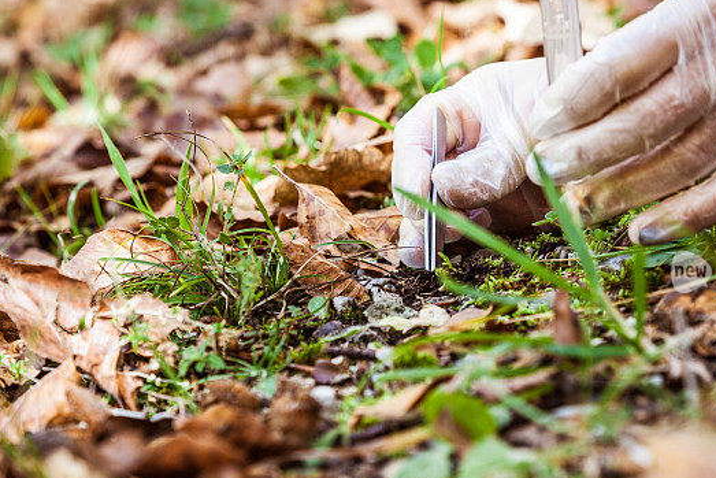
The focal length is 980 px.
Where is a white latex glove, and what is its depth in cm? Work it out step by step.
Location: (472, 152)
Endpoints: (410, 265), (530, 59)
Span in pixels = sqrt((530 - 410)^2 + (265 - 59)^2) = 238 px
True span: about 10.5 cm
Depth = focal length * true span / span in pixels = 980 * 10.5 / 238 = 43.2 cm
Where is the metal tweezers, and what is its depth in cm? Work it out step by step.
Location: (433, 193)
Endpoints: (429, 270), (438, 108)
Span in pixels = sqrt((438 - 429)^2 + (270 - 108)^2) = 162 px
True span: about 6.6 cm
Depth = focal length * true span / span in pixels = 980 * 6.6 / 162 = 39.9 cm
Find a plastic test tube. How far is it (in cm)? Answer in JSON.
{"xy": [559, 15], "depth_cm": 39.6}
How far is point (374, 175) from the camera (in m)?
0.482
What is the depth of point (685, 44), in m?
0.380
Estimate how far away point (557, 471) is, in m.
0.273
